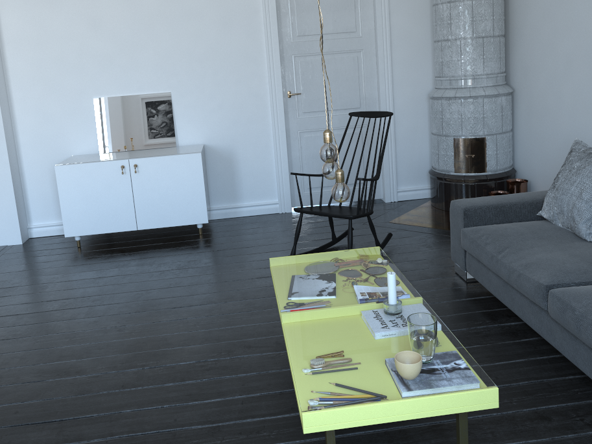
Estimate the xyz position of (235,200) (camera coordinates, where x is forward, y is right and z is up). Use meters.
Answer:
(5.47, -0.58, 0.21)

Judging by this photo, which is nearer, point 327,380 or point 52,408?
point 52,408

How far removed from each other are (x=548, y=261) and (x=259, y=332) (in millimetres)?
1511

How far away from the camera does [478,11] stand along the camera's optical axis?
4.62 meters

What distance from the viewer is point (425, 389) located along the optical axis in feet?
35.0

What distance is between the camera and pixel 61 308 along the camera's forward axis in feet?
12.0

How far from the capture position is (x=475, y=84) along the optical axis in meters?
4.79

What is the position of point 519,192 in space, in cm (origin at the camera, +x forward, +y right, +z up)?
(483, 188, 25)

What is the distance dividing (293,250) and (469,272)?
4.04 ft

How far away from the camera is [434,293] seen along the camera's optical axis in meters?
3.48

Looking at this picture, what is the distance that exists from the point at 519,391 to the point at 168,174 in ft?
10.6

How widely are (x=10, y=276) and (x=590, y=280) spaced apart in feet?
12.7

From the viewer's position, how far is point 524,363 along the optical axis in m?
2.68

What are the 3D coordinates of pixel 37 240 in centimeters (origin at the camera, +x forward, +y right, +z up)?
(522, -235, -17)

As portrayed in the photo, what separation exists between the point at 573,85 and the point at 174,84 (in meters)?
3.30

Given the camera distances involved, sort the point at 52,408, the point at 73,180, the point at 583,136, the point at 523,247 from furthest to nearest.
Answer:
the point at 73,180
the point at 583,136
the point at 523,247
the point at 52,408

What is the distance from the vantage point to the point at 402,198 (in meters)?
5.63

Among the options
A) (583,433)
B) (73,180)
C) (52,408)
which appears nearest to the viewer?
(583,433)

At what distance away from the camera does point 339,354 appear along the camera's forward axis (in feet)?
33.6

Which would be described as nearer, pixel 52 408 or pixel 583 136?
pixel 52 408

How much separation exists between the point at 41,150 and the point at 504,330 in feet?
13.7

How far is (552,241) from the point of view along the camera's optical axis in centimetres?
307
